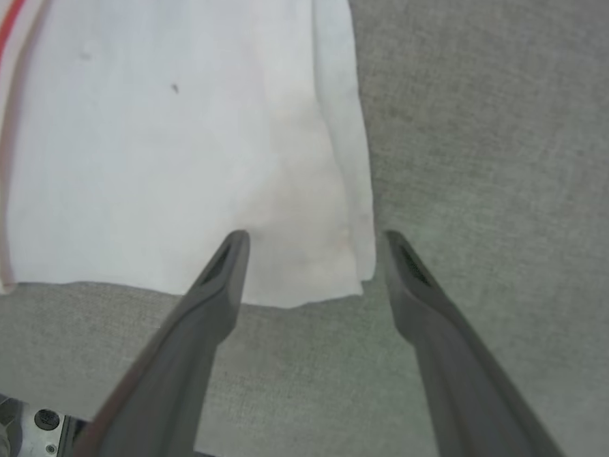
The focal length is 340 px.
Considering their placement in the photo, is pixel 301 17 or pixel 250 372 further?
pixel 250 372

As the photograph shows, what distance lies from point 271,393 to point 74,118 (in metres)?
0.117

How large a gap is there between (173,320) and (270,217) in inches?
1.87

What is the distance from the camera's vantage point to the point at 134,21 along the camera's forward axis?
0.096 metres

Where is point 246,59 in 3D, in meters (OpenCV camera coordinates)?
(-0.017, -0.051, 0.099)

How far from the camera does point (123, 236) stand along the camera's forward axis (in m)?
0.113

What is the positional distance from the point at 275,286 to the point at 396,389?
0.062m

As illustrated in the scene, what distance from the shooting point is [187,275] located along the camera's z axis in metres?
0.116

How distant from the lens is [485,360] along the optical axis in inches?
2.62

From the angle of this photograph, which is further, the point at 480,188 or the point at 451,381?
the point at 480,188

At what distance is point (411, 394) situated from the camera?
0.420 ft

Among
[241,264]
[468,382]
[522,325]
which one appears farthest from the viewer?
[522,325]

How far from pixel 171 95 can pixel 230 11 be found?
0.030 metres

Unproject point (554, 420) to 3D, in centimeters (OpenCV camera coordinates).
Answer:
(10.2, 7.9, 13.1)

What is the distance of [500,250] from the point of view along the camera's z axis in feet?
0.368

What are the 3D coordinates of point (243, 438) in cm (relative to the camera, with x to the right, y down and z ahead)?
(-2.5, 8.6, 13.7)

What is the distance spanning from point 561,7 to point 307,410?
0.165m

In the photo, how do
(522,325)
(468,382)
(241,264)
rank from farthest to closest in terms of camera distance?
1. (522,325)
2. (241,264)
3. (468,382)

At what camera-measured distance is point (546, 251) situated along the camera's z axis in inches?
4.44

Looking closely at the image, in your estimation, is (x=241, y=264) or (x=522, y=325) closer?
(x=241, y=264)

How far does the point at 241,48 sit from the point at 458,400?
10.6 centimetres

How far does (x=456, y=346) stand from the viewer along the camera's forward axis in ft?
0.230

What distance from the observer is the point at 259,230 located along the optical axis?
0.112m
